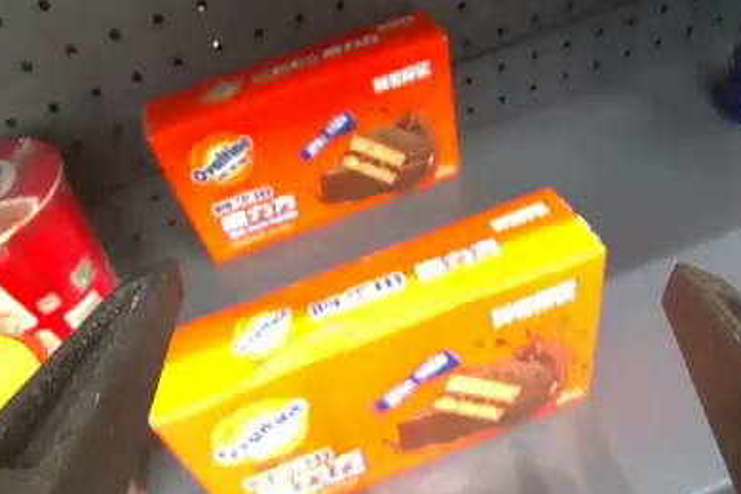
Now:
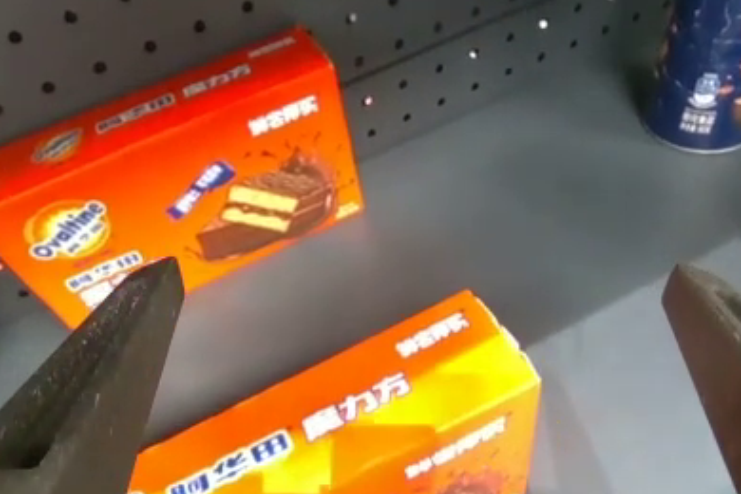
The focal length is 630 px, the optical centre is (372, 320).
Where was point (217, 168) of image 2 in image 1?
[344, 117]
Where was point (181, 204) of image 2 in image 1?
[311, 147]
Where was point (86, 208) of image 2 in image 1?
[238, 141]
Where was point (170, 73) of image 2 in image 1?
[312, 41]
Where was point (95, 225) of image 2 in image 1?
[243, 158]
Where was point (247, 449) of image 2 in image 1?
[372, 282]
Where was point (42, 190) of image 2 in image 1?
[207, 122]
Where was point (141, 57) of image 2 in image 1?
[292, 27]
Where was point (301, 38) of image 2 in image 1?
[420, 17]
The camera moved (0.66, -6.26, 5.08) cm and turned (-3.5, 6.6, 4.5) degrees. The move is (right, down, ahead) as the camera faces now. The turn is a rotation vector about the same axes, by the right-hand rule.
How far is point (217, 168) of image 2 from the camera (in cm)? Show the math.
Same point in image 1: (344, 117)
Lens distortion: small
With the camera's turn undone = (344, 117) rotated by (3.5, -6.6, -4.5) degrees = (251, 76)
Disparity in y = 76 − 168 = -92 px
Pixels from centre = 76 − 320 = -244 px
Depth = (focal length × move down − pixels from centre × move ahead) / disparity = (630 × (-6.26) − (-244) × 5.08) / (-92) = (-3943.8 − (-1239.52)) / (-92) = -2704.28 / (-92) = 29.4 cm
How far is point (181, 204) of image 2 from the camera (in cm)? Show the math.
Same point in image 1: (311, 147)
Lens distortion: small
With the camera's turn undone = (311, 147) rotated by (3.5, -6.6, -4.5) degrees = (219, 109)
Disparity in y = 109 − 204 = -95 px
Pixels from centre = 109 − 320 = -211 px
Depth = (focal length × move down − pixels from centre × move ahead) / disparity = (630 × (-6.26) − (-211) × 5.08) / (-95) = (-3943.8 − (-1071.88)) / (-95) = -2871.92 / (-95) = 30.2 cm
